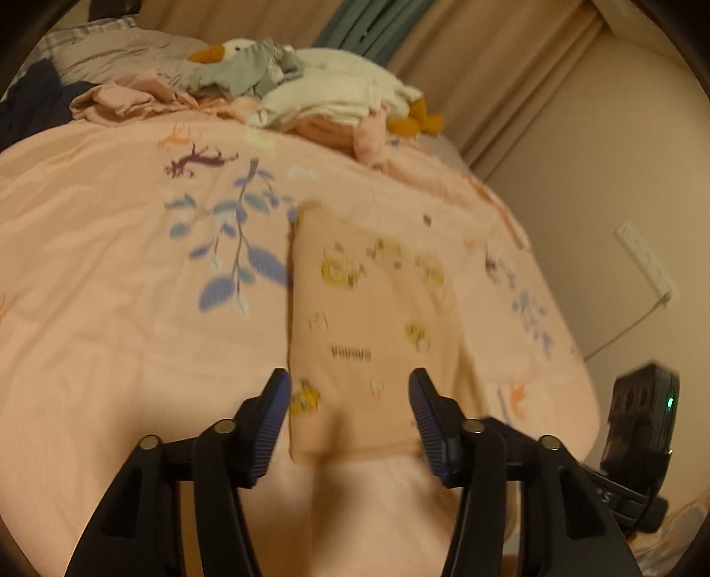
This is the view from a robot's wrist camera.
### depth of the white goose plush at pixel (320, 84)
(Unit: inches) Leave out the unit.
17.1

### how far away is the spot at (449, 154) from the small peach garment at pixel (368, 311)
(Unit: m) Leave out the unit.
1.138

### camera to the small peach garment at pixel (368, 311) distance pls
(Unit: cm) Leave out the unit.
23.2

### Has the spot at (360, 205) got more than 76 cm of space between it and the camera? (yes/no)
no

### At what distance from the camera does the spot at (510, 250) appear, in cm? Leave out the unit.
72.8

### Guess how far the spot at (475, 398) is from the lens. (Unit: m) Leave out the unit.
0.242

